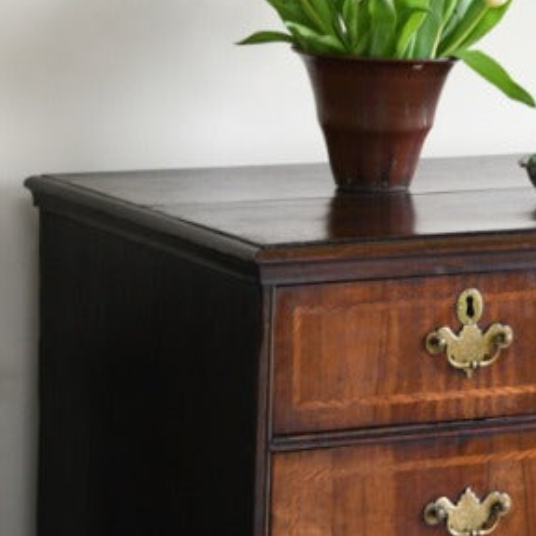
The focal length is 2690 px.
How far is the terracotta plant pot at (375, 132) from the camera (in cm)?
281.8
